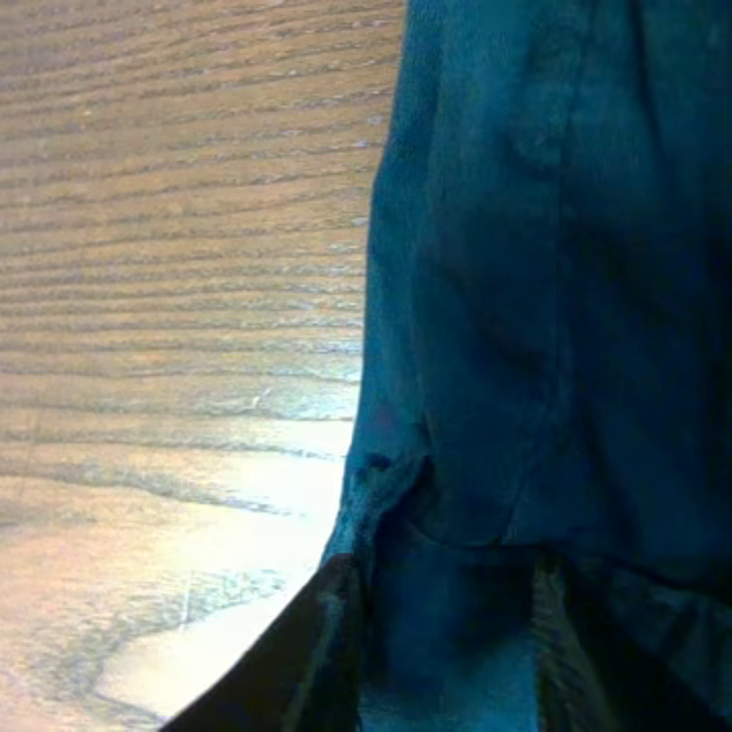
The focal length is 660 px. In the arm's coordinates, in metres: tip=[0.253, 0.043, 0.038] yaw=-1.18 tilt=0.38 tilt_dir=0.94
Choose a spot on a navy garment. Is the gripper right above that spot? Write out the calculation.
Navy garment: pixel (730, 348)
Going straight down, the gripper lands at: (464, 557)
Gap right in the image ≈ 0.046 m
Gap up in the image ≈ 0.035 m
Image right, in the arm's axes = (cos(yaw), sin(yaw)) = (cos(-1.18), sin(-1.18)) = (0.381, -0.925)
Image up, in the arm's axes = (-sin(yaw), cos(yaw)) = (0.925, 0.381)
Move = gap right × image right + gap up × image up = 0.046 × (0.381, -0.925) + 0.035 × (0.925, 0.381) = (0.050, -0.029) m
New position = tip + move = (0.253, 0.043) + (0.050, -0.029) = (0.303, 0.014) m
Distance to move = √(0.050² + (-0.029)²) = 0.058 m
Lined up (within 0.02 m)? 0.058 ≥ 0.02, so no
